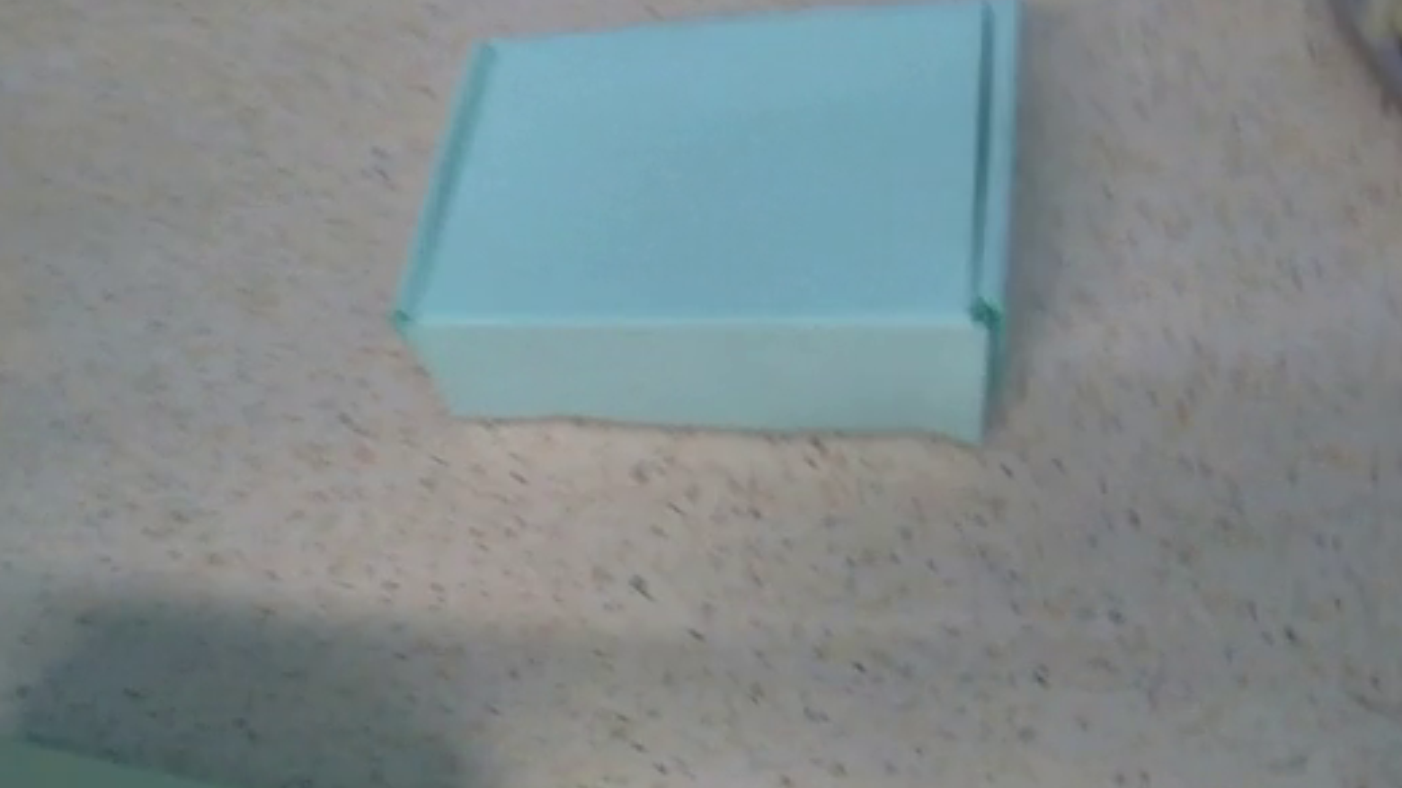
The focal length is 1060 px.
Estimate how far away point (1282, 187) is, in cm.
27.2
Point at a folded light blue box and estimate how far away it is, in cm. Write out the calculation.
Pixel: (721, 217)
Endpoints: (430, 192), (1009, 219)
Span in pixels = sqrt((1009 - 430)^2 + (219 - 192)^2) = 580 px
Physical span ≈ 15.3 cm
Depth = focal length * physical span / span in pixels = 1060 * 15.3 / 580 = 28.0 cm
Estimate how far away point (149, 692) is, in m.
0.298
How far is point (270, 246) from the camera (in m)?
0.362
